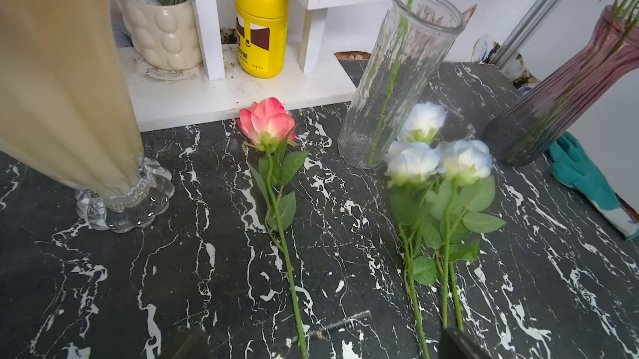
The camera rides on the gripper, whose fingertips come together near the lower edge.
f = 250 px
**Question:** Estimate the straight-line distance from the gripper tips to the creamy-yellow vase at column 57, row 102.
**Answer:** Roughly 192mm.

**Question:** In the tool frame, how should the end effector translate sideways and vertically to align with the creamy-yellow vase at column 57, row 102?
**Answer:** 154mm to the left, 73mm up.

